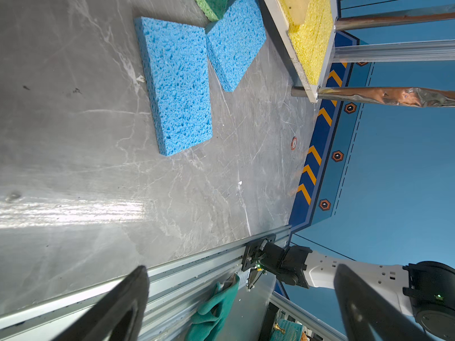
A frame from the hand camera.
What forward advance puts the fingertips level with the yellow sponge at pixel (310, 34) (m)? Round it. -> Roughly 0.30 m
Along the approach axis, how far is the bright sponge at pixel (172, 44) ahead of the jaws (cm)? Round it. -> Roughly 16 cm
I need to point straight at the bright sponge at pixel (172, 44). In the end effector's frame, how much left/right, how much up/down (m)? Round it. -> 0.07 m to the left / 0.10 m up
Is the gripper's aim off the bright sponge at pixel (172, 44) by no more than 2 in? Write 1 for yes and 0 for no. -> 0
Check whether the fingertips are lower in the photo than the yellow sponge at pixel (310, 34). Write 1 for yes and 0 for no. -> 1
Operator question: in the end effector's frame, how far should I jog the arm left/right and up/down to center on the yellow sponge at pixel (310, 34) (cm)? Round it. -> 11 cm to the right / 13 cm up
